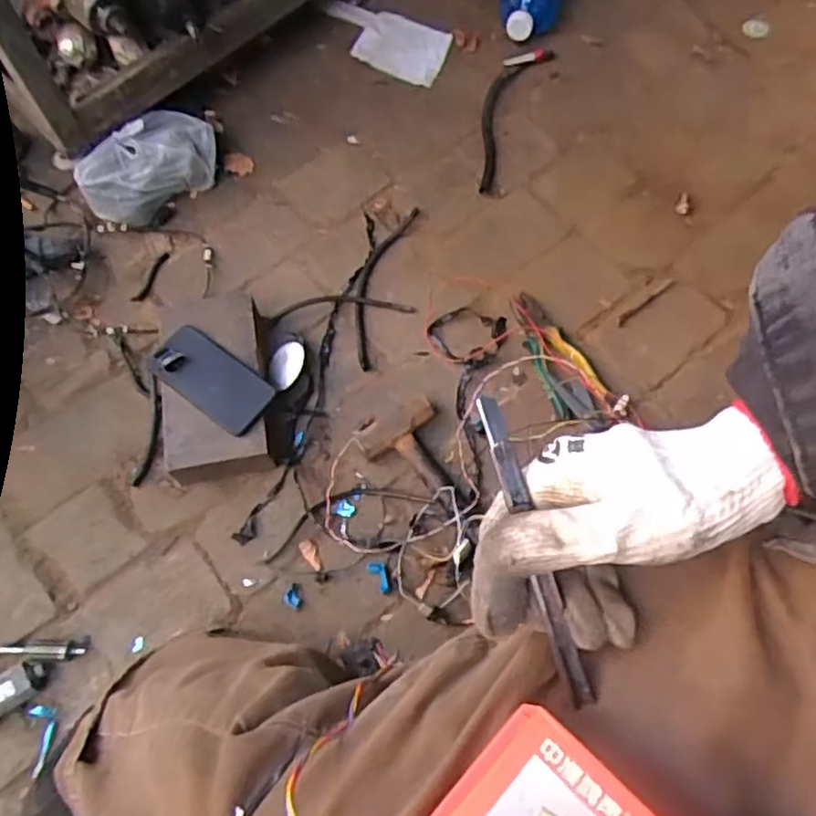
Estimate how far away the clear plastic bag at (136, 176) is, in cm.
96.4
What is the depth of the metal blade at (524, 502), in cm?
32.5
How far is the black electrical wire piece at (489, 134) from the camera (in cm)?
105.9
